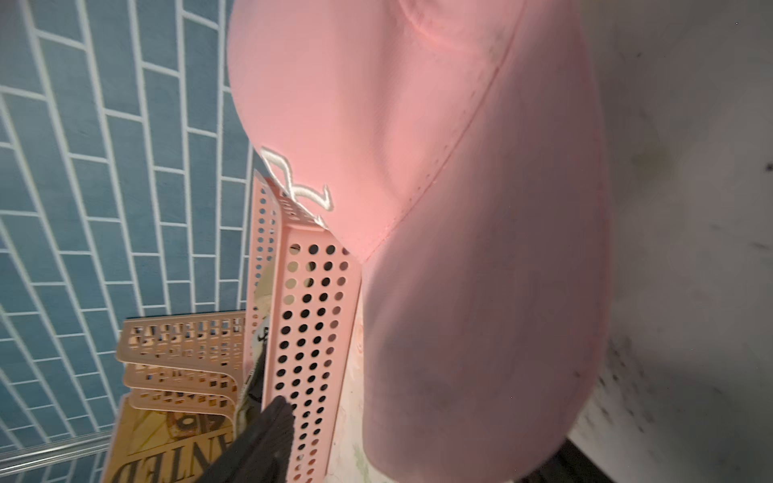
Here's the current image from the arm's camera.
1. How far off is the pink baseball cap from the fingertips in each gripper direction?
You'd move 0.010 meters to the right, 0.085 meters up and 0.047 meters forward.
